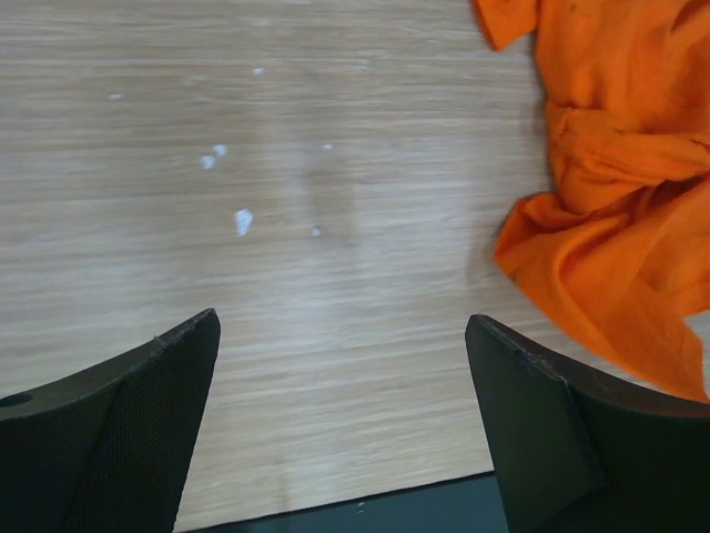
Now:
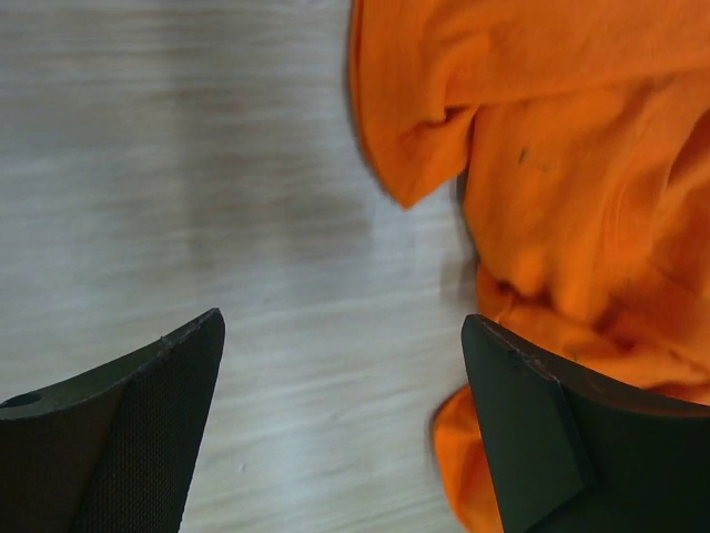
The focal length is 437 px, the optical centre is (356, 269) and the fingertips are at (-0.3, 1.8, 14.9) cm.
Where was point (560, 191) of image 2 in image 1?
[599, 29]
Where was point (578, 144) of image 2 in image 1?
[607, 1]
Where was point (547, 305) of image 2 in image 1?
[598, 108]
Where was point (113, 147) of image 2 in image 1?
out of view
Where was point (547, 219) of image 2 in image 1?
[593, 43]
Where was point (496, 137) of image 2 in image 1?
out of view
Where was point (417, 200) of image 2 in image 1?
[505, 45]
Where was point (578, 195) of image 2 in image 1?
[611, 31]
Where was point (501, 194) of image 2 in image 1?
[561, 34]
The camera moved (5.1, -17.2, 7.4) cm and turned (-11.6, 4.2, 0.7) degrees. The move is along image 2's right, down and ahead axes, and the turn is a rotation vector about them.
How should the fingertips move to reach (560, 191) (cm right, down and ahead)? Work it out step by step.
Same point in image 1: (599, 29)
Lens distortion: small
Corrected for the turn = (599, 29) rotated by (11.6, -4.2, -0.7) degrees = (587, -92)
Shift in y = -92 - 191 = -283 px
Pixels from centre = -92 - 269 = -361 px
Depth = (focal length * move down - pixels from centre * move ahead) / shift = (437 * (-17.2) - (-361) * 7.4) / (-283) = (-7516.4 - (-2671.4)) / (-283) = -4845 / (-283) = 17.1 cm
Right of the camera = (x - centre x) * depth / focal length = (560 - 356) * 17.1 / 437 = 8.0 cm
Down from the camera = (y - centre y) * depth / focal length = (191 - 269) * 17.1 / 437 = -3.1 cm
Offset = (right, down, depth) - fingertips = (8.0, -3.1, 17.1) - (-0.3, 1.8, 14.9) = (8.3, -4.9, 2.2) cm
Between the fingers? no
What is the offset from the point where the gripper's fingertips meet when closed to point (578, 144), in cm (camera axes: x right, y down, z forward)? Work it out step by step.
Same point in image 1: (607, 1)
Lens distortion: small
Corrected for the turn = (607, 1) rotated by (11.6, -4.2, -0.7) degrees = (598, -128)
Shift in y = -128 - 144 = -272 px
Pixels from centre = -128 - 269 = -397 px
Depth = (focal length * move down - pixels from centre * move ahead) / shift = (437 * (-17.2) - (-397) * 7.4) / (-272) = (-7516.4 - (-2937.8)) / (-272) = -4578.6 / (-272) = 16.8 cm
Right of the camera: about 8.7 cm
Down from the camera: about -4.8 cm
Offset = (right, down, depth) - fingertips = (8.7, -4.8, 16.8) - (-0.3, 1.8, 14.9) = (9.0, -6.6, 1.9) cm
Between the fingers? no
